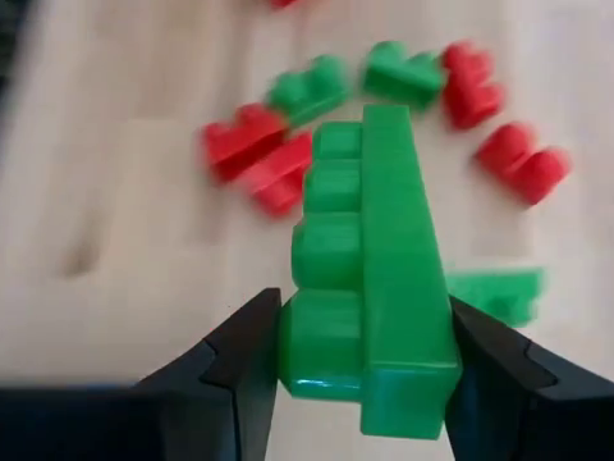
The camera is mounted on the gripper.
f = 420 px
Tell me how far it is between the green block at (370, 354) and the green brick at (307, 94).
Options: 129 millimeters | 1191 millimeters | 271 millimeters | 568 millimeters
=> 271 millimeters
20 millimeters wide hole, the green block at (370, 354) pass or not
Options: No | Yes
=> No
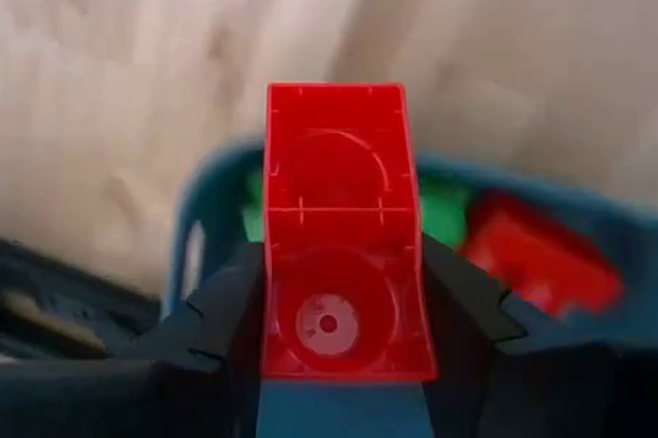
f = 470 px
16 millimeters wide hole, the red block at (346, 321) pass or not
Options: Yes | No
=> No
